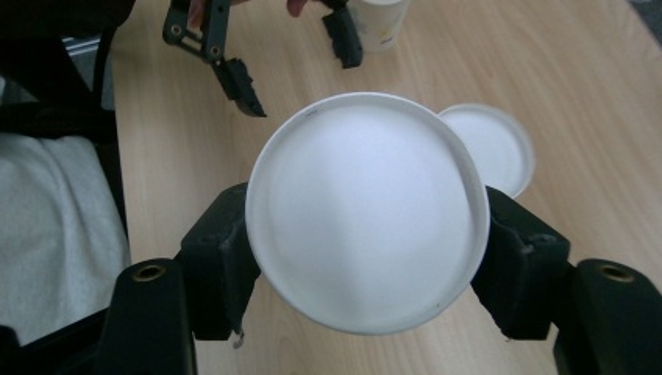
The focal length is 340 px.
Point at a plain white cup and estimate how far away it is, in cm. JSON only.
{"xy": [367, 211], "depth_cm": 7.7}
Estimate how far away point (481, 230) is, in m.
0.07
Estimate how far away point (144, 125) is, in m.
0.37
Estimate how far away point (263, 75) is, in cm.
37.9
